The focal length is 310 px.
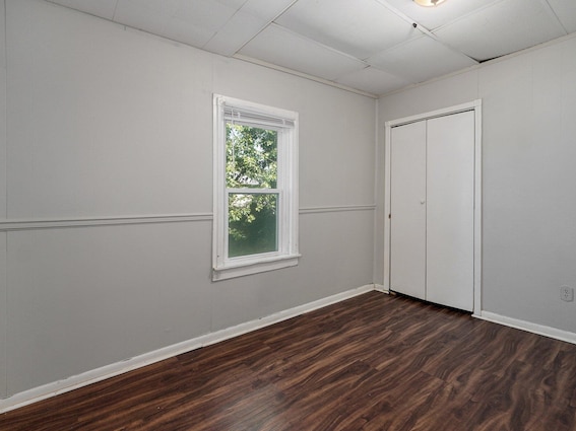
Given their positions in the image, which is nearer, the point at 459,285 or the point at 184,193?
the point at 184,193

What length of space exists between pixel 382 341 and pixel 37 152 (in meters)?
2.91

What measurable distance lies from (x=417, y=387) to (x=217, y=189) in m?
2.10

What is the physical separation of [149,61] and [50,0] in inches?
24.4

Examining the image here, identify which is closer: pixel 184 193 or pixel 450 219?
pixel 184 193

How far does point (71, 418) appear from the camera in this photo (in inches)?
69.3

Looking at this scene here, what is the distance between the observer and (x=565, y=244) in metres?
2.61

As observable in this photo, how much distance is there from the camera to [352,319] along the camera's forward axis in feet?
10.3

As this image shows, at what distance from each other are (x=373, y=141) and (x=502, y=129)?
57.1 inches

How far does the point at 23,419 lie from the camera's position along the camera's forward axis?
175 cm

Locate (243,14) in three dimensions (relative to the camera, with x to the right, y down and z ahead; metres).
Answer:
(-0.31, -1.41, 2.16)

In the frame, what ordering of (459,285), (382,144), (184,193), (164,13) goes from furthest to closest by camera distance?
(382,144) → (459,285) → (184,193) → (164,13)

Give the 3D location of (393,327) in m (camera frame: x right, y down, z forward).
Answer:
(1.02, 1.07, 2.96)

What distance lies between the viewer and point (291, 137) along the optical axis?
3.18 m

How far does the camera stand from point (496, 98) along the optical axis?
117 inches

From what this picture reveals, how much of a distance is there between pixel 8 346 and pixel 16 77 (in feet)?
5.32

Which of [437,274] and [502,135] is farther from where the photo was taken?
[437,274]

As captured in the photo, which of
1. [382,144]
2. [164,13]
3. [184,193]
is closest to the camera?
[164,13]

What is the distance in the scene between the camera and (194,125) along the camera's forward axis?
2550mm

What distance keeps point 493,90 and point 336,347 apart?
285 cm

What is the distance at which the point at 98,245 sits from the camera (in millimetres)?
2157

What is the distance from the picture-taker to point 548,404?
185 centimetres

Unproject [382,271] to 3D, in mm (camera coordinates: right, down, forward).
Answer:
(1242, 733, 4032)
